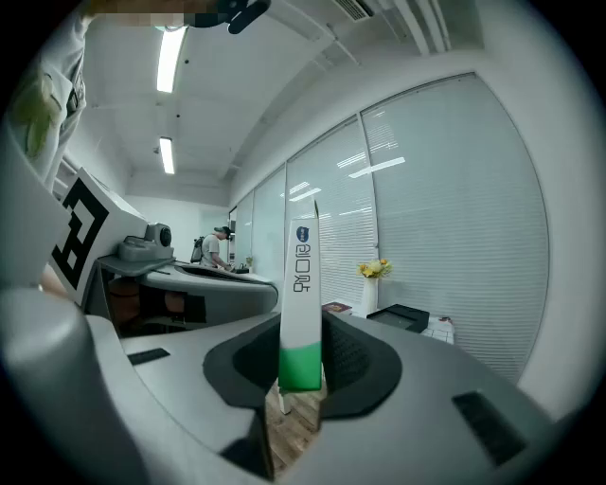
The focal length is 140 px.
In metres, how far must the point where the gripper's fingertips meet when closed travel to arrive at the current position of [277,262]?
1.752

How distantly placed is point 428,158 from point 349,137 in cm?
70.3

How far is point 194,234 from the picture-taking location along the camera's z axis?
3.405 metres

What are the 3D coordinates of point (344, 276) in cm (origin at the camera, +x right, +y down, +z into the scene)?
(31.4, 28.2, 109.8)

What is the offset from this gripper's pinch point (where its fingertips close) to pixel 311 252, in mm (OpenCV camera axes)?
(12, -44, 1)

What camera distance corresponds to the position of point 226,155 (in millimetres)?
2877

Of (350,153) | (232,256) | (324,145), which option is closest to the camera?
(350,153)

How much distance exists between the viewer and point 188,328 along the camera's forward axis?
0.070 metres

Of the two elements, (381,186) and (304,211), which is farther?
(304,211)

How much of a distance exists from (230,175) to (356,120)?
4.026m

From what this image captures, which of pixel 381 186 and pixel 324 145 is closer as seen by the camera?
pixel 381 186

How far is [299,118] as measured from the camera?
1.643m

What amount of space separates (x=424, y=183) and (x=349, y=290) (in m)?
0.903

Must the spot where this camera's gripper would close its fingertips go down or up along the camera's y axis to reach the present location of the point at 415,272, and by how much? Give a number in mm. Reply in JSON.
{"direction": "down", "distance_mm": 136}

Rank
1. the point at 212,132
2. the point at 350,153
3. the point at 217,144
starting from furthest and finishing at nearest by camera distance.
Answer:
the point at 217,144 → the point at 212,132 → the point at 350,153

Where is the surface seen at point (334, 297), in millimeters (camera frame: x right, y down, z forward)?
(254, 484, 1150)

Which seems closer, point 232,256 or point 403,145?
point 403,145

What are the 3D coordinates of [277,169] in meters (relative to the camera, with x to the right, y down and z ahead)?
(-0.395, -1.055, 1.957)

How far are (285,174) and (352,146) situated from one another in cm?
98.0

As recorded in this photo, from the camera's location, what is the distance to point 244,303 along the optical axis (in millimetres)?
98

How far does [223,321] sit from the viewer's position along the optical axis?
8.6 centimetres

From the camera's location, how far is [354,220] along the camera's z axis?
1055mm

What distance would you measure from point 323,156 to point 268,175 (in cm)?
114.2

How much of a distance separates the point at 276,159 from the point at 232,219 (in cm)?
246.5

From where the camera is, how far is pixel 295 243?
0.112 m

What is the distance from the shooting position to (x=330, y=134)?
125.1 cm

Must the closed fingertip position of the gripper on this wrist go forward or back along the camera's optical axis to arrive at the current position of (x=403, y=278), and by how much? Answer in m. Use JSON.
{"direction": "forward", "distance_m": 0.661}
